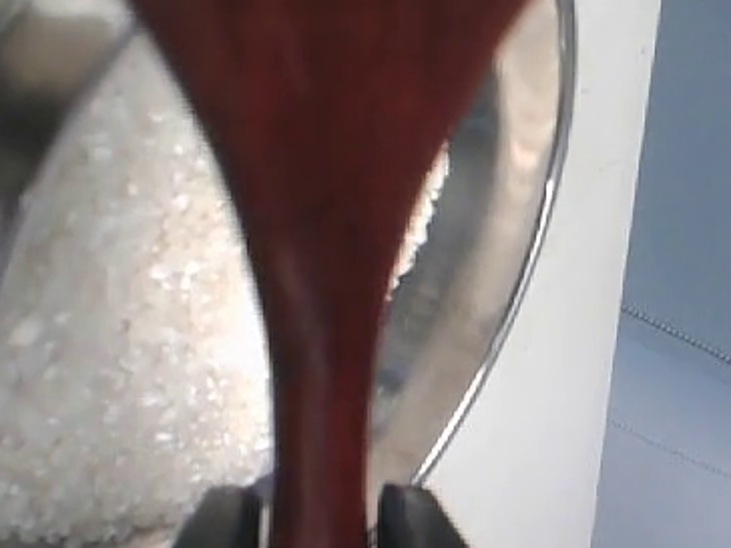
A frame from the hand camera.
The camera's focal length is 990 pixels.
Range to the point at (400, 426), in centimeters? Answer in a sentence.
The z-distance from the camera to the point at (400, 426) is 20.7cm.
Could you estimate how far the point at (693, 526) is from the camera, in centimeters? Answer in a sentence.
The point at (693, 526) lies at roughly 109.1cm from the camera.
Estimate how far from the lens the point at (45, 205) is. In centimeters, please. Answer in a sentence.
The camera is separated from the point at (45, 205) by 12.0cm.
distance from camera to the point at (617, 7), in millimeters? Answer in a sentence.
The point at (617, 7) sits 358mm from the camera.
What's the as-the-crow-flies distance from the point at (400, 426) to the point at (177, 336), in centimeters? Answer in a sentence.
The distance from the point at (400, 426) to the point at (177, 336) is 5.9cm.
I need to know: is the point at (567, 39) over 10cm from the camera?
yes
